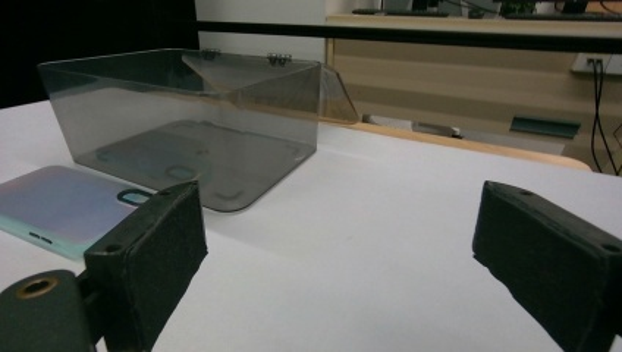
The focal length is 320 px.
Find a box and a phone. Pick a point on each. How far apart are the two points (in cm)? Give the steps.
Box: at (182, 116), depth ≈ 22.9 cm
Phone: at (66, 204), depth ≈ 26.4 cm
Offset in the image plane ≈ 13.0 cm
Depth offset = 26.4 - 22.9 = 3.5 cm
Straight-line distance = √(offset in the image plane² + depth offset²) = √(13.0² + 3.5²) = 13.5 cm
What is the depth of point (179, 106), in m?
0.23
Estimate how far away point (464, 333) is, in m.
0.17
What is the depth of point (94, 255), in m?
0.06
